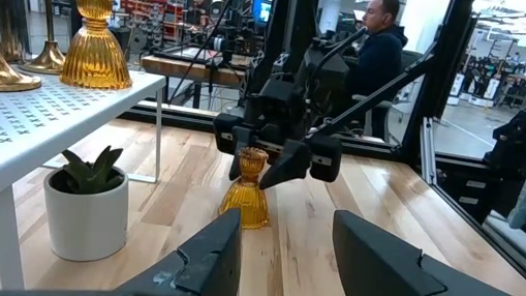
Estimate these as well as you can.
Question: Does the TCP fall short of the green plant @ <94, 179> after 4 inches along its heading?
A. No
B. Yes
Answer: B. Yes

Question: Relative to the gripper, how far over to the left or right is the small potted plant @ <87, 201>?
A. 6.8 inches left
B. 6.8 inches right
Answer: A. 6.8 inches left

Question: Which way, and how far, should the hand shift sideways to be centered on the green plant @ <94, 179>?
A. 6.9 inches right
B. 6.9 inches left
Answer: B. 6.9 inches left

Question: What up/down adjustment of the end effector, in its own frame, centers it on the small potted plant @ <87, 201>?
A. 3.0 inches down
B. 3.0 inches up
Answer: A. 3.0 inches down

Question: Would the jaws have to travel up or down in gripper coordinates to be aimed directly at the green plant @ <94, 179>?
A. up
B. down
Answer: B. down

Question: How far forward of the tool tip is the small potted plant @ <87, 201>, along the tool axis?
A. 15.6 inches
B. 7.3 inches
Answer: B. 7.3 inches

